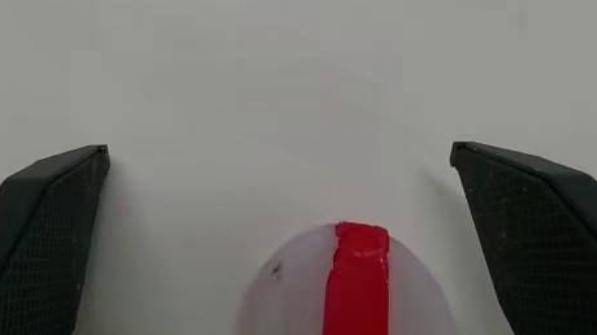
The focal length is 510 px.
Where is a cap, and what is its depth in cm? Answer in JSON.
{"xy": [347, 327], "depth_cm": 8.1}
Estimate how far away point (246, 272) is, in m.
0.099
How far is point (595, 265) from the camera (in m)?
0.062
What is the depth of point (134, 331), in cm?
9.0
